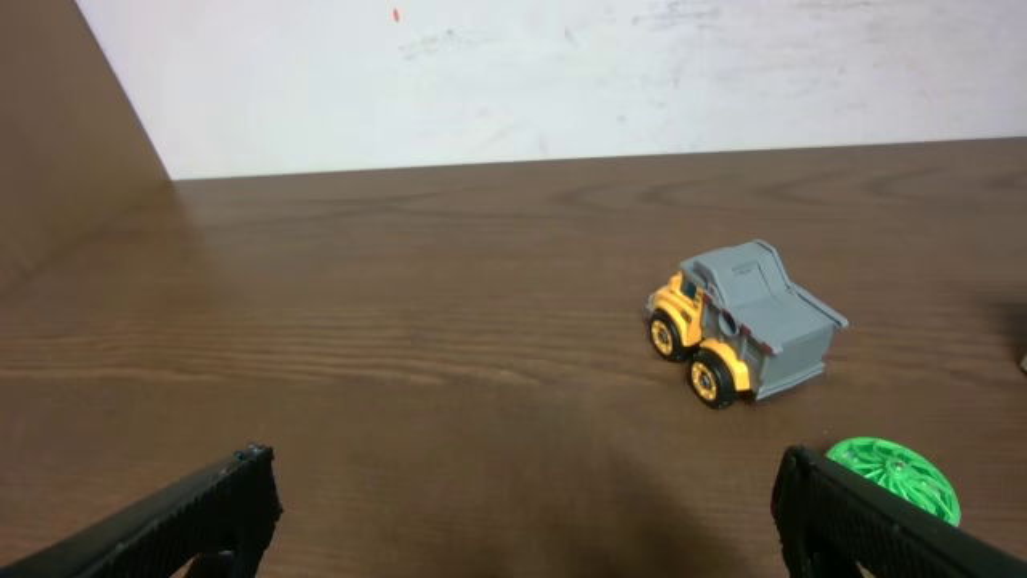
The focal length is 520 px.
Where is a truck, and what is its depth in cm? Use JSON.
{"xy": [740, 323], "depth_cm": 26.6}
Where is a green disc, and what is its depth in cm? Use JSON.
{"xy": [886, 463], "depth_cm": 23.1}
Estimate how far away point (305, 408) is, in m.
0.330
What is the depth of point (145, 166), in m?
0.645
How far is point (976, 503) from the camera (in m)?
0.240
